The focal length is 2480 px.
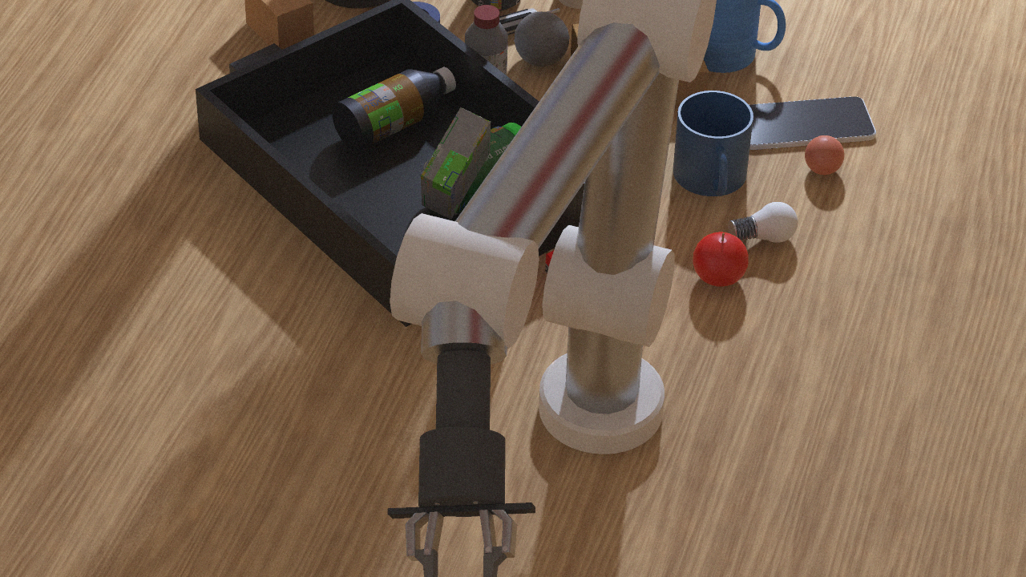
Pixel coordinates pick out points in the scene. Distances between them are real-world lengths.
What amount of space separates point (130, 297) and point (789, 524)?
76.4 centimetres

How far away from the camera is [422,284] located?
2.19 metres

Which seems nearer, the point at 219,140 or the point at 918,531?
the point at 918,531

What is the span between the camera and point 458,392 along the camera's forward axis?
2176 millimetres

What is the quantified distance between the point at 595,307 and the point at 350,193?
0.50 meters

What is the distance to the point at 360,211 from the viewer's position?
2.81 meters

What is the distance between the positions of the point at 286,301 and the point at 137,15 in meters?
0.56

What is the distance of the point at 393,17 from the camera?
9.794ft

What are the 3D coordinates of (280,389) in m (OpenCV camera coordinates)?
(-0.245, 0.106, 2.607)

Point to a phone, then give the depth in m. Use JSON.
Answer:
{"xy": [809, 122], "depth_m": 2.937}

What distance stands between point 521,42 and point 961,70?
541 mm

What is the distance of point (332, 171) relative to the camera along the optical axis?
2862mm

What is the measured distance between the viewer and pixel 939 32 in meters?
3.08

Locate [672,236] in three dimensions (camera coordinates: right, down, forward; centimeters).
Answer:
(17.9, -5.8, 279.5)

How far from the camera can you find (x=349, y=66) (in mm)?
2984

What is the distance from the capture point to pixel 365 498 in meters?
2.50

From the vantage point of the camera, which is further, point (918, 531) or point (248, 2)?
point (248, 2)

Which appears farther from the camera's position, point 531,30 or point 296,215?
point 531,30
